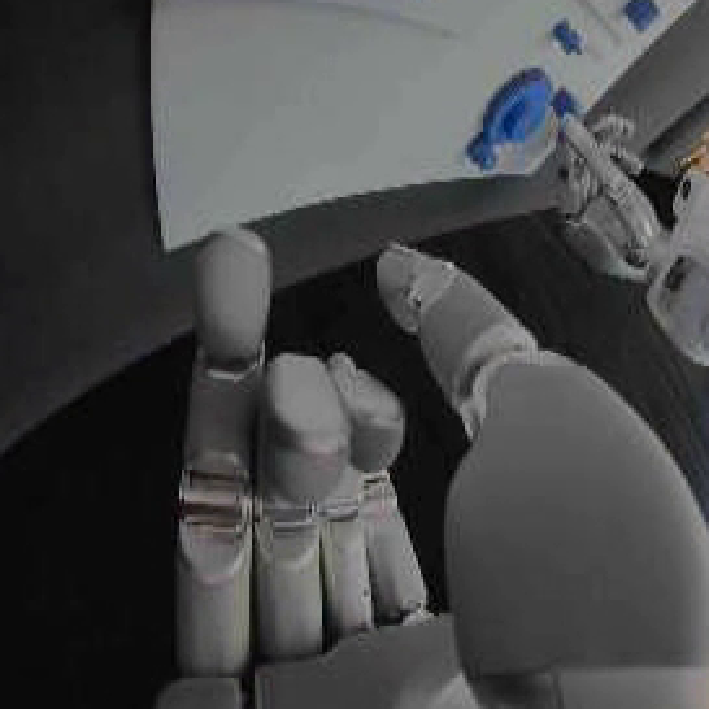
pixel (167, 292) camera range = 21.6 centimetres.
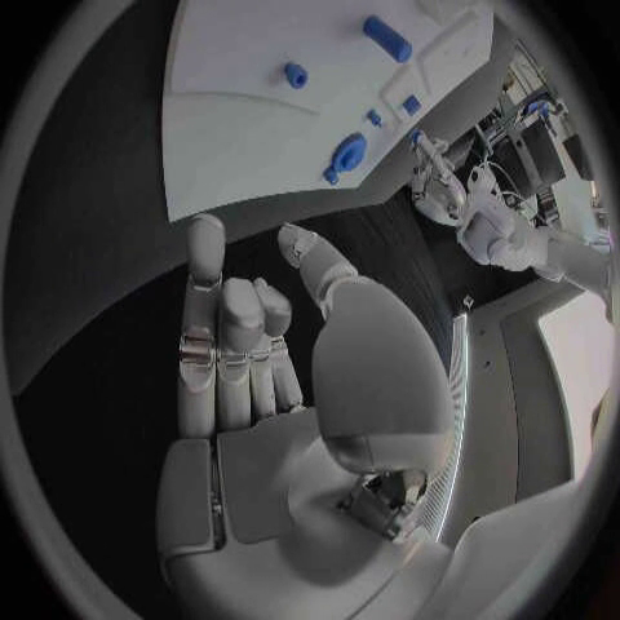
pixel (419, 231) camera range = 205.7 centimetres.
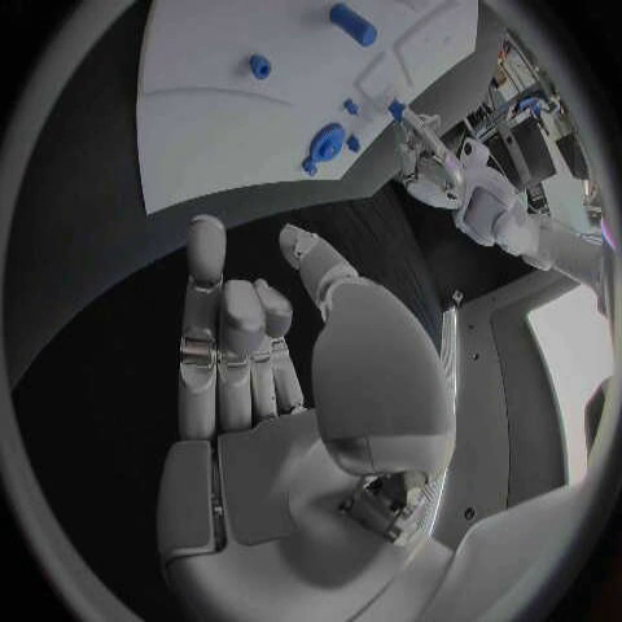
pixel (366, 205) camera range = 154.5 centimetres.
